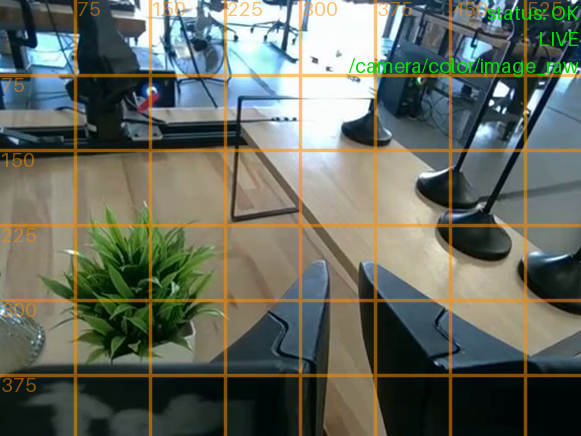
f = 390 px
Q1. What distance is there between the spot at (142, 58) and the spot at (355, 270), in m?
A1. The 3D distance between the spot at (142, 58) and the spot at (355, 270) comes to 2.368 m.

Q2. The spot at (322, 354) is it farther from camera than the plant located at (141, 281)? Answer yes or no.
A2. No.

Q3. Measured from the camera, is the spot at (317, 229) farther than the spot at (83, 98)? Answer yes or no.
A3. No.

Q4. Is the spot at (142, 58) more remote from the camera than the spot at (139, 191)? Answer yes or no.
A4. Yes.

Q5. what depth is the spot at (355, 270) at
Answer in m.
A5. The range from the camera to the spot at (355, 270) is 0.307 m.

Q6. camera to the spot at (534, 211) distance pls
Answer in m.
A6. The spot at (534, 211) sits 2.461 m from the camera.

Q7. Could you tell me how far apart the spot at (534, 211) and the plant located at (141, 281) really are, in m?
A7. The distance from the spot at (534, 211) to the plant located at (141, 281) is 2.762 m.

